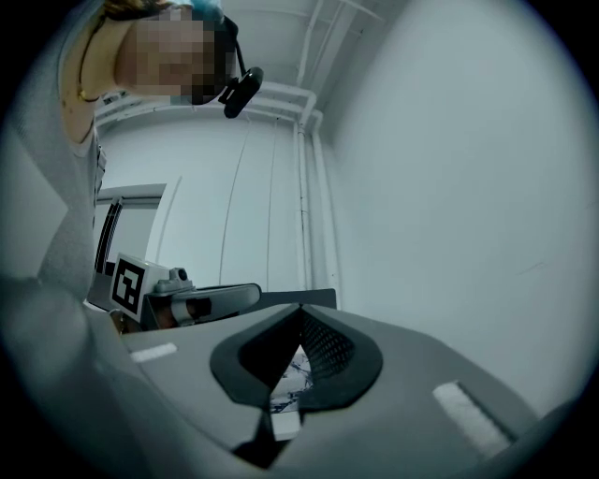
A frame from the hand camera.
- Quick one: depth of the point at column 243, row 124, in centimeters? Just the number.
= 124.9
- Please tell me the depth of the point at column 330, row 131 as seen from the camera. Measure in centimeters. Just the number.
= 156.4
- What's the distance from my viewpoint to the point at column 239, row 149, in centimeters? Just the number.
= 112.3
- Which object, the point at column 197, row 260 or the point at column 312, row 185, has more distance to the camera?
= point at column 312, row 185
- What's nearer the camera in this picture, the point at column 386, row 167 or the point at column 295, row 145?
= point at column 386, row 167
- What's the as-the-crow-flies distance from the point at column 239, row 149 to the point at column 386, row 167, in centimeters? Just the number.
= 123.1
